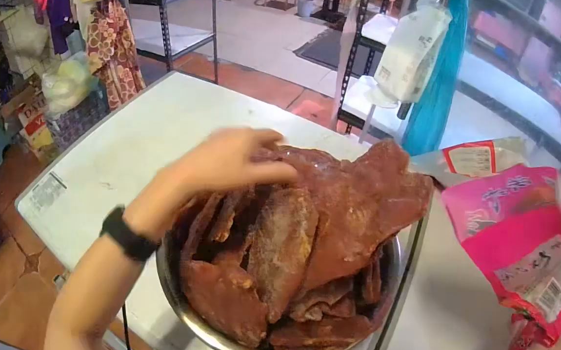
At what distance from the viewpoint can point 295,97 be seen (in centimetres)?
233.5

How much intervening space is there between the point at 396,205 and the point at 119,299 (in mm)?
307

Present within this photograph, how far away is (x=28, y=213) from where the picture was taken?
551 mm

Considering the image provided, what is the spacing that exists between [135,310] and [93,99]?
1.608 meters

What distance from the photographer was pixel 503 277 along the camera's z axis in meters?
0.221

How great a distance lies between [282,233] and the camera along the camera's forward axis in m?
0.332

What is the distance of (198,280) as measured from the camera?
0.331 m

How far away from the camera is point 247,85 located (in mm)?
2377

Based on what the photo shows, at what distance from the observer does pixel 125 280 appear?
0.240 metres

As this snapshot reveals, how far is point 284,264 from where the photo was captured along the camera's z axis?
0.315 meters

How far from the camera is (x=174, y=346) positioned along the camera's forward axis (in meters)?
0.411

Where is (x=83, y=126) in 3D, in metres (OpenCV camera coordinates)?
(-1.220, -0.330, 1.576)

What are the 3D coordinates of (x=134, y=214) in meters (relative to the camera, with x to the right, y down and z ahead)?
(-0.136, 0.035, 0.254)

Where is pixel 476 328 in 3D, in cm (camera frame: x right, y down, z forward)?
(42.2, 30.9, 47.3)
